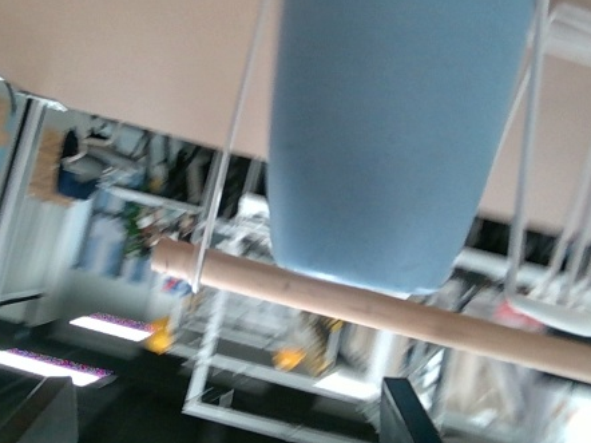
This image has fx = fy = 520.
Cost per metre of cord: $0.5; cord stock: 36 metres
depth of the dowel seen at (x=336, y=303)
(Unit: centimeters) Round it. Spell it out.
Twenty centimetres.
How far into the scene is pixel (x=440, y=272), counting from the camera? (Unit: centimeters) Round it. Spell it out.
Twenty-one centimetres.
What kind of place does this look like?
A cluttered indoor room with shelving
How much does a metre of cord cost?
$0.5 per metre
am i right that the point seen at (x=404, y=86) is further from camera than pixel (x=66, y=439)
Yes.
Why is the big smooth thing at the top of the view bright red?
It isn't red; it's a greyish blue.
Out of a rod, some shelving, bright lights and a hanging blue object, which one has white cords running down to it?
Rod
